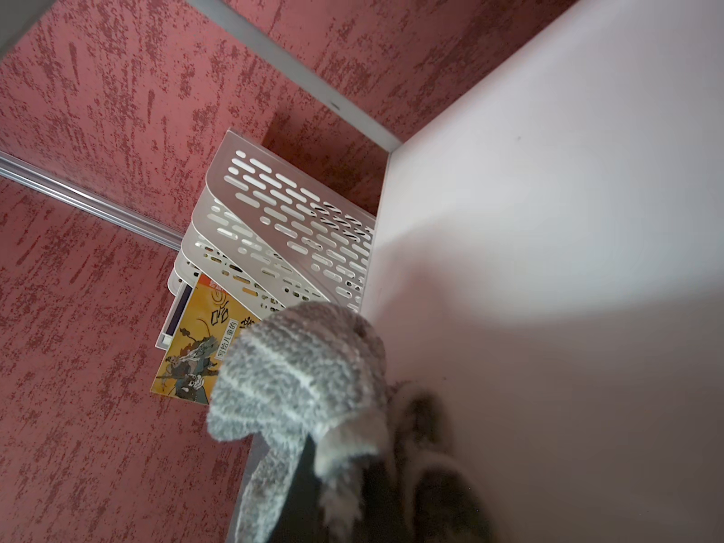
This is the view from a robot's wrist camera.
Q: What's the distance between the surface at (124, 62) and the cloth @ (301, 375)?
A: 450 millimeters
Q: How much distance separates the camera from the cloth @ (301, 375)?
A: 79 millimeters
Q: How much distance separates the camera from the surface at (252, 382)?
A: 85 millimeters
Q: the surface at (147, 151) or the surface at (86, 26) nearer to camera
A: The surface at (86, 26)
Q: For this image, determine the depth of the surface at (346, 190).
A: 477 millimeters
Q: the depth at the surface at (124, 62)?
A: 333 millimeters
